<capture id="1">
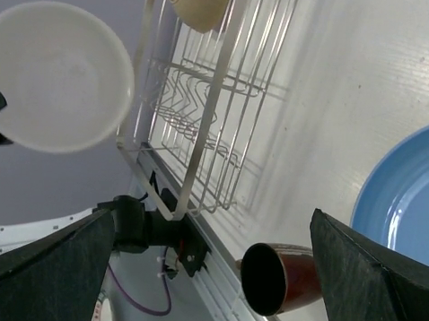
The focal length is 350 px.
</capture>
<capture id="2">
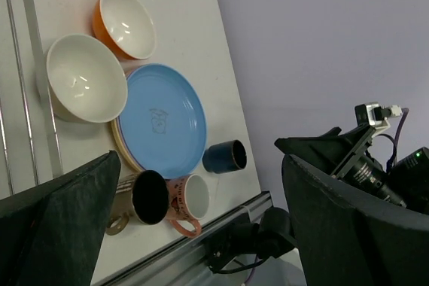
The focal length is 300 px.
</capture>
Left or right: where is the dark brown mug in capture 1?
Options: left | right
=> right
